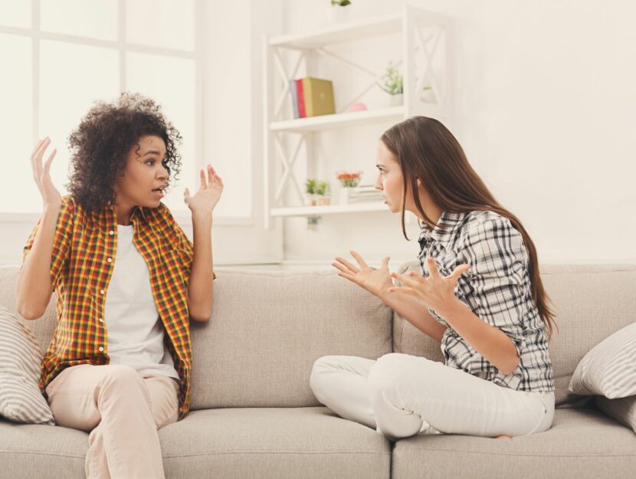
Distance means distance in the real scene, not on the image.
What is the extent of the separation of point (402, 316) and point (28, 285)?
99 cm

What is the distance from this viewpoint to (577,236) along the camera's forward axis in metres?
3.09

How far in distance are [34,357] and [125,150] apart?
23.5 inches

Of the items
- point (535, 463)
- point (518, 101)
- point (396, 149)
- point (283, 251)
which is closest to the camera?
point (535, 463)

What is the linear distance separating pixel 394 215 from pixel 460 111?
570 mm

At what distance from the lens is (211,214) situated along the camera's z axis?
7.48 feet

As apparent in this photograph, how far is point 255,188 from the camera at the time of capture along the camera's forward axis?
4.11m

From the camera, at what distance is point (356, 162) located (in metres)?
3.88

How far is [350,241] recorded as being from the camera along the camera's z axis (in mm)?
3920

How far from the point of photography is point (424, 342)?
2229mm

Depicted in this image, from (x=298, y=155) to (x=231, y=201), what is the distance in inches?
16.6

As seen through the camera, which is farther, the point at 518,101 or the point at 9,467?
the point at 518,101

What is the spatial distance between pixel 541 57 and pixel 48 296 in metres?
2.13

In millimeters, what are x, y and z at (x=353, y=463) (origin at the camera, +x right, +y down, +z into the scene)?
(80, 503, 1803)

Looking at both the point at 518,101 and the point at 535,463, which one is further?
the point at 518,101

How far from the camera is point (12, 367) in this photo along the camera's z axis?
6.46 feet

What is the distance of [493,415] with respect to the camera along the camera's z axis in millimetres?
1811

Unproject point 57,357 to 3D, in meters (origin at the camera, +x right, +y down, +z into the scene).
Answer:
(-0.67, 0.30, 2.06)

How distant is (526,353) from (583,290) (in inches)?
17.2

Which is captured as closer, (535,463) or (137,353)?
(535,463)

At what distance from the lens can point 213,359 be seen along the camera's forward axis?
2.24 metres

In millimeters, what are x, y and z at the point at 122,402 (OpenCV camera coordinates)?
(-434, 361, 1777)

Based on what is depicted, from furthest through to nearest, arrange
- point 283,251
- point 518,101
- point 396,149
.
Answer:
point 283,251 → point 518,101 → point 396,149
